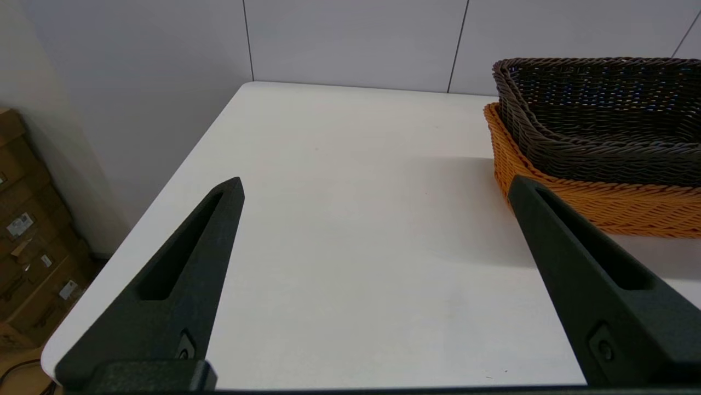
The point at (166, 320) or the orange-tan basket located at (602, 205), farther from camera?
[a] the point at (166, 320) [b] the orange-tan basket located at (602, 205)
-> b
How far apart are the orange-tan basket located at (602, 205) and the point at (155, 171) in real space, point to point?
[a] 343cm [b] 222cm [c] 93cm [d] 144cm
-> c
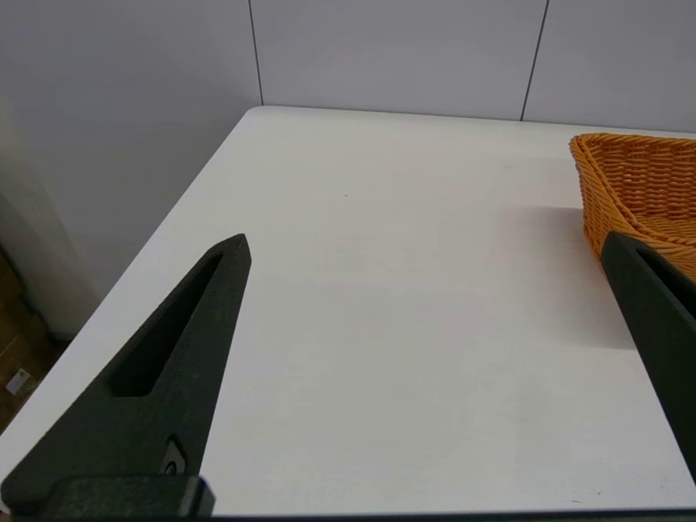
The point at (254, 184) or the point at (610, 400), farther from camera?
[a] the point at (254, 184) [b] the point at (610, 400)
-> a
How far apart are the point at (254, 184) and the point at (508, 388) in real space, point to point?
[a] 16cm [b] 36cm [c] 24cm [d] 11cm
-> b
